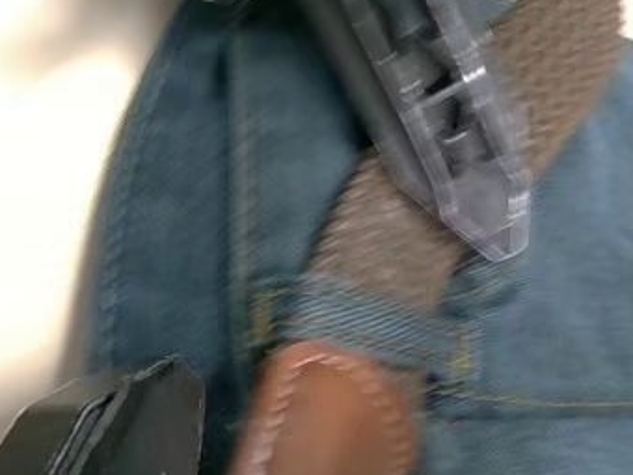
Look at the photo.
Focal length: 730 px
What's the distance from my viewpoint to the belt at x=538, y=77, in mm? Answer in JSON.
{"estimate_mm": 157}
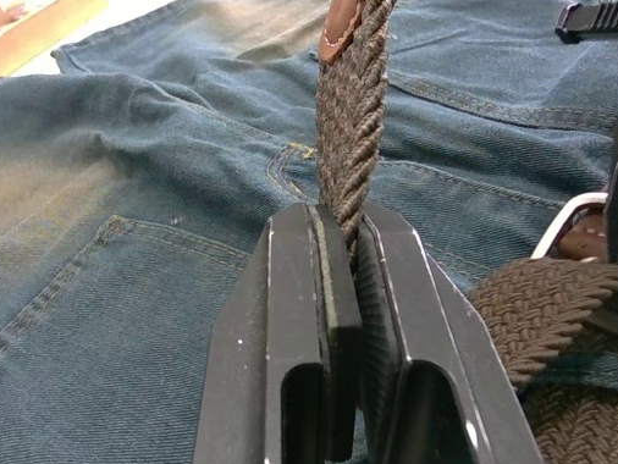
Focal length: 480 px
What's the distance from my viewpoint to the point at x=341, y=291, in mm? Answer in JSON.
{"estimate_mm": 67}
